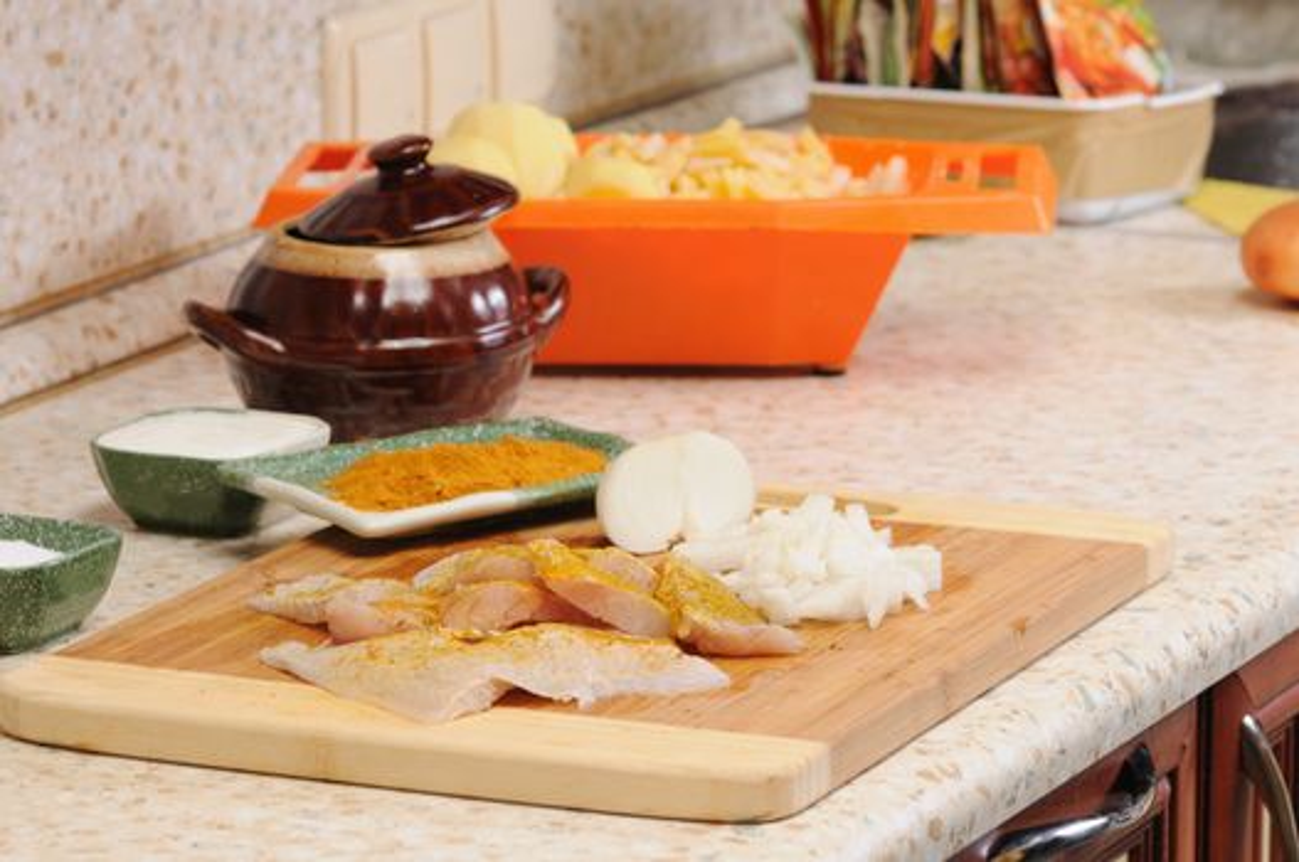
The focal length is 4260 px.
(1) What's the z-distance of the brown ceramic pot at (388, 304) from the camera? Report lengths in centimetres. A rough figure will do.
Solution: 162 cm
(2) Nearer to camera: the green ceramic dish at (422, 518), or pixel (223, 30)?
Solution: The green ceramic dish at (422, 518)
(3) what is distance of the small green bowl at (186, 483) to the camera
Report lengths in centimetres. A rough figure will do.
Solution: 156 cm
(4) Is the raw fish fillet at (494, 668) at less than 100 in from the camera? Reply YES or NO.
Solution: YES
